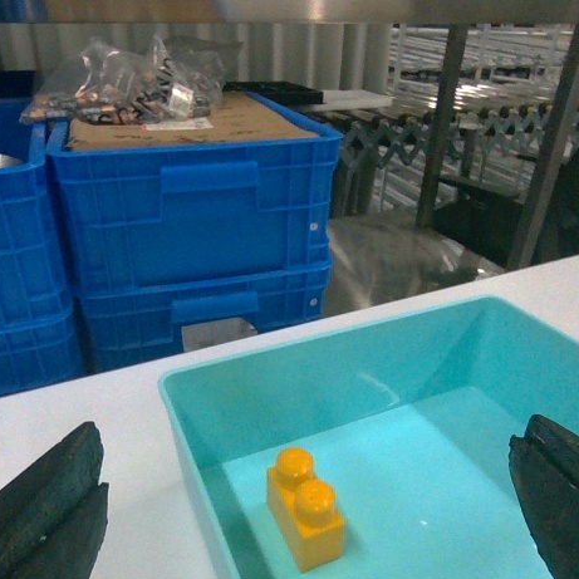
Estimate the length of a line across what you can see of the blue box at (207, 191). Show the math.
Real size ≈ 30.3 cm
Edge pixels: (65, 211), (332, 175)
Apparent size = sqrt((332 - 65)^2 + (211 - 175)^2) = 269 px
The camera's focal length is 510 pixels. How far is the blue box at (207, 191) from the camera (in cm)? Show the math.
Distance = focal length * real size / apparent size = 510 * 30.3 / 269 = 57.4 cm
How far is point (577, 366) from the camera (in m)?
0.396
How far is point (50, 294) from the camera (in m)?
0.518
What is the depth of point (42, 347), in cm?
53.5
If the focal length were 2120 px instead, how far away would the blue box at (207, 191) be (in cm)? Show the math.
Distance = focal length * real size / apparent size = 2120 * 30.3 / 269 = 238.8 cm
